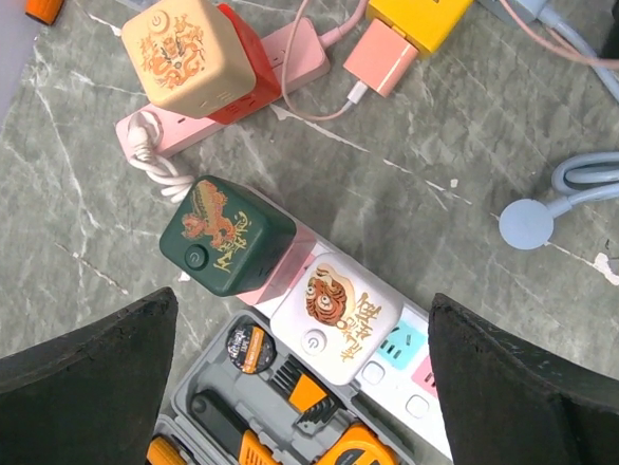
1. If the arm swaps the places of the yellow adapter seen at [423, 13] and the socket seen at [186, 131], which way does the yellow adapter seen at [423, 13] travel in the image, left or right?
left
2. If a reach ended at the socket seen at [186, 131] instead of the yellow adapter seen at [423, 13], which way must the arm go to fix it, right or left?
right
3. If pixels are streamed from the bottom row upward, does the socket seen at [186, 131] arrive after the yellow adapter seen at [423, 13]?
no
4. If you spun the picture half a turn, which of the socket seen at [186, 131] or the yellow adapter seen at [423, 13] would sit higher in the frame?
the socket
